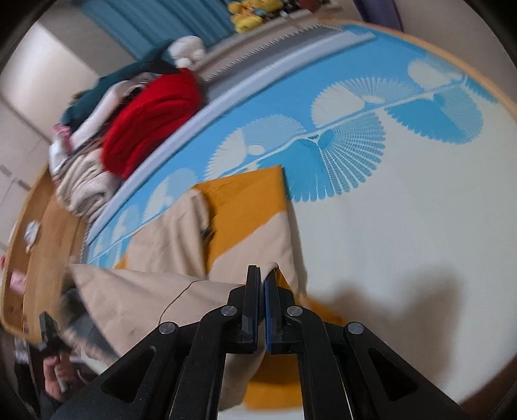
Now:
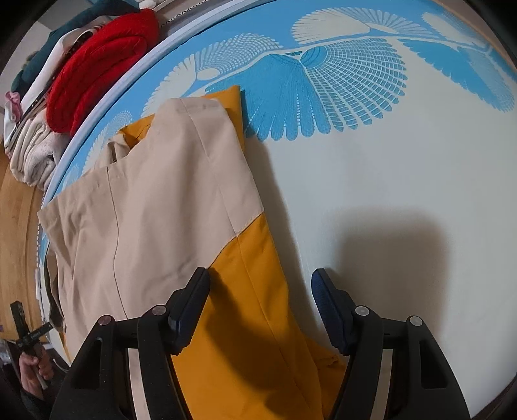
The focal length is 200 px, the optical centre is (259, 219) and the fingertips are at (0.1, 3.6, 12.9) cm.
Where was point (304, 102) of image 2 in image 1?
[320, 176]
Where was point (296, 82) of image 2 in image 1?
[315, 161]
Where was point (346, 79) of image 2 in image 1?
[345, 157]
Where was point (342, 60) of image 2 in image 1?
[343, 140]
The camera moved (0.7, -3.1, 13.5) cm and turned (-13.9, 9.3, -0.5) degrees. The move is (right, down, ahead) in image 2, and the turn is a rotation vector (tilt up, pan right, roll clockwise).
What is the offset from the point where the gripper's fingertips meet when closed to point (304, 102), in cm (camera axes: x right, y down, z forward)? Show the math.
Same point in image 1: (320, 176)
Lens distortion: too large to triangulate
Depth by eye ≈ 16.5 cm
Right of the camera ≈ 4.4 cm
Down from the camera ≈ -11.3 cm
Offset = (right, down, depth) - fingertips = (4.4, -11.3, 16.5) - (0.1, 3.6, 12.9) = (4.3, -14.9, 3.6) cm
Between the fingers? no
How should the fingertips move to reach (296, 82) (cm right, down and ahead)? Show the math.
Same point in image 1: (315, 161)
Lens distortion: too large to triangulate
Depth by eye ≈ 17.5 cm
Right of the camera ≈ 4.0 cm
Down from the camera ≈ -14.7 cm
Offset = (right, down, depth) - fingertips = (4.0, -14.7, 17.5) - (0.1, 3.6, 12.9) = (3.9, -18.3, 4.6) cm
Between the fingers? no
